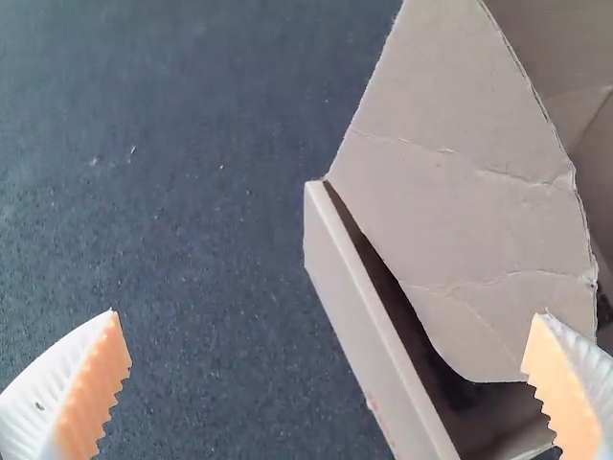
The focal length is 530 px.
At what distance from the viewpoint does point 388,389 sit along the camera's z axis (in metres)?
0.195

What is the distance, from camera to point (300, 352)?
0.843ft

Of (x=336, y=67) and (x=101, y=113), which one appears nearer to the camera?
(x=101, y=113)

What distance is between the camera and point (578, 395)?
0.308 feet

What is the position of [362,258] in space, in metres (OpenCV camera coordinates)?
(0.011, 0.007, 0.188)

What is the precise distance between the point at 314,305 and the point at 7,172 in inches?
8.47

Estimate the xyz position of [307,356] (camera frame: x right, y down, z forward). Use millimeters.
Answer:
(-11, 58, 256)

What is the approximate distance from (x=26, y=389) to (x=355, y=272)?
120 mm

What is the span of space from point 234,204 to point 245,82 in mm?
85

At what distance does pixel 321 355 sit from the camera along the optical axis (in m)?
0.257

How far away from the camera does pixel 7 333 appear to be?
0.792 feet

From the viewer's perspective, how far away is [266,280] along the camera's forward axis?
0.269 m

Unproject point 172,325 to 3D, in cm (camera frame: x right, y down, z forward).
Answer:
(-8.0, 4.3, 25.6)

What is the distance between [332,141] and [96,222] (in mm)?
145

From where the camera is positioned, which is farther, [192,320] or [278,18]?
[278,18]

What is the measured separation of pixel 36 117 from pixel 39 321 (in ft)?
0.463

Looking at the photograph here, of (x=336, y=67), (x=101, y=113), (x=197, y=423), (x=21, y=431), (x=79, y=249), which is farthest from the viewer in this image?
(x=336, y=67)

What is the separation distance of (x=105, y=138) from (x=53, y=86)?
72 mm

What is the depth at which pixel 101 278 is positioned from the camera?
10.24 inches

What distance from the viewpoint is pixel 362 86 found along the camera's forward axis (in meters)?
0.321

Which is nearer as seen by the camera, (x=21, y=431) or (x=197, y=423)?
(x=21, y=431)

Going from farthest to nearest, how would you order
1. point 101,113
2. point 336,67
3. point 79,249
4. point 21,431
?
point 336,67 > point 101,113 > point 79,249 > point 21,431

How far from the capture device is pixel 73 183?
27.9 cm
